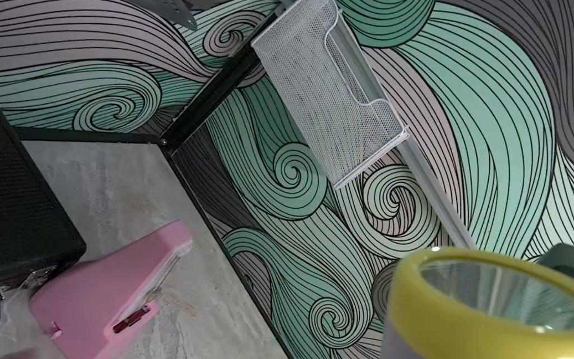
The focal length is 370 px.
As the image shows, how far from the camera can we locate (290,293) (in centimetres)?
80.4

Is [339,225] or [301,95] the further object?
[339,225]

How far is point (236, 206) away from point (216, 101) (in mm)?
206

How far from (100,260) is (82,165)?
0.265m

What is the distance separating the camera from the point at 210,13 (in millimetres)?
671

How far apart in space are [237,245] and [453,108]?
523 mm

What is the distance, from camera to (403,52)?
0.657 meters

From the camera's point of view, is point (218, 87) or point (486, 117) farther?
point (218, 87)

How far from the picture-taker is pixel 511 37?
0.575m

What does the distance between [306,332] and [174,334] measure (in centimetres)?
31.1

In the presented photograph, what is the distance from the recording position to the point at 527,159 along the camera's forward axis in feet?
1.866

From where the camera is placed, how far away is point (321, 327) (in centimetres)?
77.6

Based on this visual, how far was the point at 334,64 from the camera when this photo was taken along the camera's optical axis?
0.628 m

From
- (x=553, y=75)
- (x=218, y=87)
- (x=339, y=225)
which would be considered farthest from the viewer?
(x=218, y=87)

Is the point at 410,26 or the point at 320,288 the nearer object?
the point at 410,26

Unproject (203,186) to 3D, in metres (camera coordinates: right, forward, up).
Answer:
(-0.176, 0.879, -0.022)

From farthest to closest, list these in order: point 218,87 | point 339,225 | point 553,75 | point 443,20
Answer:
1. point 218,87
2. point 339,225
3. point 443,20
4. point 553,75

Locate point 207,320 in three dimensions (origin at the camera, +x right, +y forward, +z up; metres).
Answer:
(-0.132, 0.645, -0.229)

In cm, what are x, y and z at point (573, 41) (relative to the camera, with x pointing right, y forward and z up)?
(43.8, 53.5, 19.8)

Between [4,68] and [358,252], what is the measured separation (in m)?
0.580

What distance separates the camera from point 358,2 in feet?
2.257

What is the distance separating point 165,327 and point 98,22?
0.405 meters

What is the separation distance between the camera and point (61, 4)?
1.764 feet
